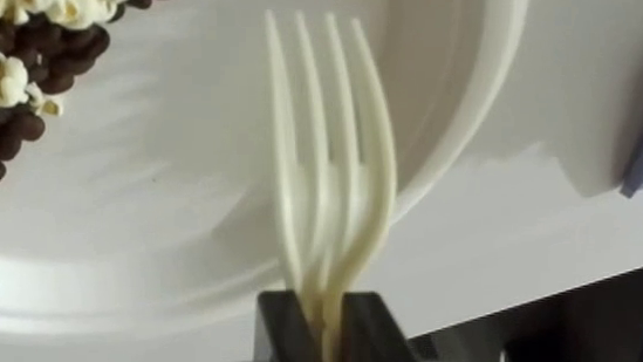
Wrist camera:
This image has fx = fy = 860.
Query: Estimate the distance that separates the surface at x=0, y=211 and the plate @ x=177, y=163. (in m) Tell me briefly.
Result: Somewhere around 0.059 m.
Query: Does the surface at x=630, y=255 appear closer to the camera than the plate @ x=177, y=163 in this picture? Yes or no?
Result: No.
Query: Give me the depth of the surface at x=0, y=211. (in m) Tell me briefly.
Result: Somewhere near 0.261 m.
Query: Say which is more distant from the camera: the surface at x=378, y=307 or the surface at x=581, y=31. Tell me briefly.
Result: The surface at x=581, y=31, I'd say.
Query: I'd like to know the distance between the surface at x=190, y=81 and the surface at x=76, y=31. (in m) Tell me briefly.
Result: Approximately 0.044 m.
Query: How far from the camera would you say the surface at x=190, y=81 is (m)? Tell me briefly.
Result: About 0.248 m.
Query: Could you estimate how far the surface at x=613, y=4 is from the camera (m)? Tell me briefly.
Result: I'd say 0.276 m.
